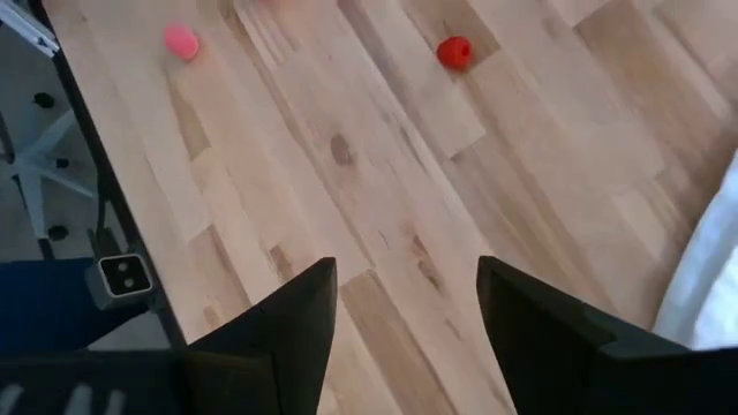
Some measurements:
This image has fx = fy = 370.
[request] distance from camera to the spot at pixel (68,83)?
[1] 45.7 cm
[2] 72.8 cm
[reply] 1
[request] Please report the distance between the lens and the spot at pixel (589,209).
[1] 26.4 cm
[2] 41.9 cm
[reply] 1
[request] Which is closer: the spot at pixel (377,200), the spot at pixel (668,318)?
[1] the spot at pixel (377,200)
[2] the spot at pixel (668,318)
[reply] 2
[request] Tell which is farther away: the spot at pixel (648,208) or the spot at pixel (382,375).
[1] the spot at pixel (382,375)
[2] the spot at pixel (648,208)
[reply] 1
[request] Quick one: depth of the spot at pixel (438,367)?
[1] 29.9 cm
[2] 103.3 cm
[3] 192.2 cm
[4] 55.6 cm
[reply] 1
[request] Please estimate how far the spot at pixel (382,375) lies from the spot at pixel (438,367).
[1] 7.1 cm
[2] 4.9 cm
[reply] 2
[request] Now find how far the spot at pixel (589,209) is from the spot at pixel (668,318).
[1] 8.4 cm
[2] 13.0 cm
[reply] 1
